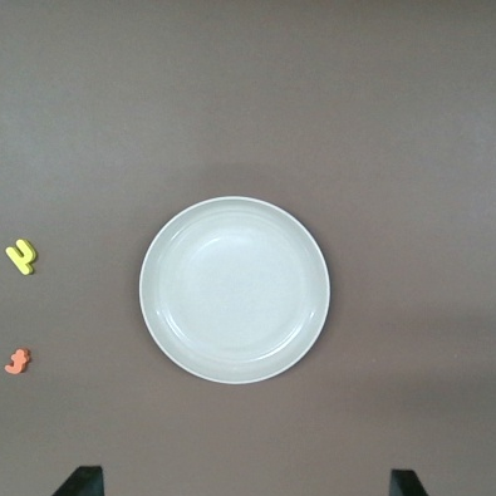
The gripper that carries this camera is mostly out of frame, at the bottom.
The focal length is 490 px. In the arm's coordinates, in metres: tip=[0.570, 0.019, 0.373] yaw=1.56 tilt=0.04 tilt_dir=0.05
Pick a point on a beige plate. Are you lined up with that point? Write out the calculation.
Beige plate: at (236, 289)
Where the gripper would land: (269, 305)
Gap right in the image ≈ -0.034 m
Gap up in the image ≈ 0.019 m
Image right, in the arm's axes = (cos(yaw), sin(yaw)) = (cos(1.56), sin(1.56)) = (0.011, 1.000)
Image up, in the arm's axes = (-sin(yaw), cos(yaw)) = (-1.000, 0.011)
Move = gap right × image right + gap up × image up = -0.034 × (0.011, 1.000) + 0.019 × (-1.000, 0.011) = (-0.019, -0.034) m
New position = tip + move = (0.570, 0.019) + (-0.019, -0.034) = (0.551, -0.015) m
Length of the move = √((-0.019)² + (-0.034)²) = 0.039 m
Lined up (within 0.02 m)? 0.039 ≥ 0.02, so no
